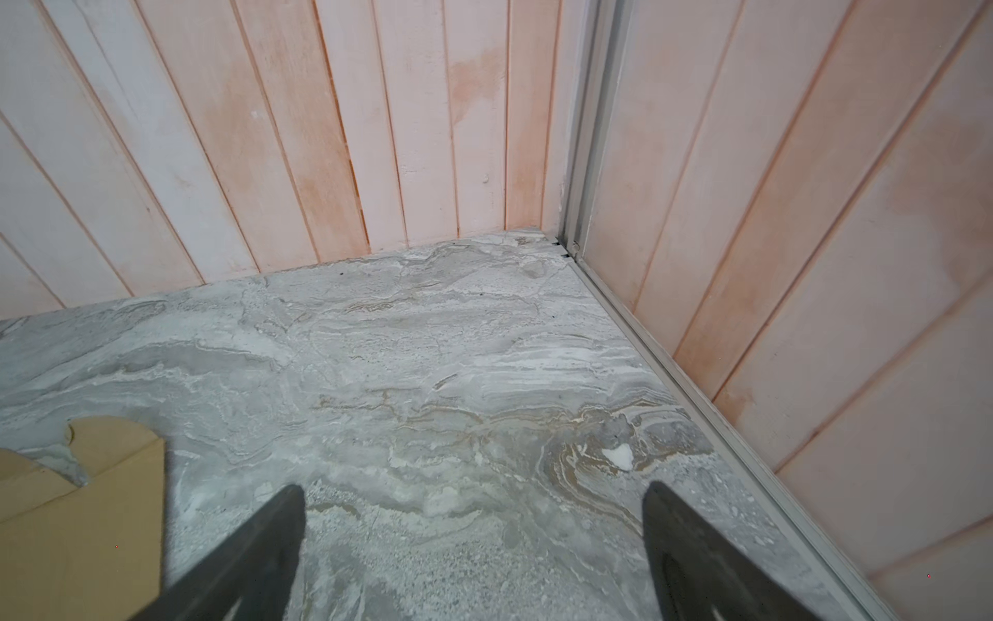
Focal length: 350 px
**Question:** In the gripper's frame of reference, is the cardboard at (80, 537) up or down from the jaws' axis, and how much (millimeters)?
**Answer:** 140 mm down

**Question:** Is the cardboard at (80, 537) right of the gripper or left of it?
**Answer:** Left

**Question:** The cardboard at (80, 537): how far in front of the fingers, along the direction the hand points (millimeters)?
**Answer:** Roughly 78 mm

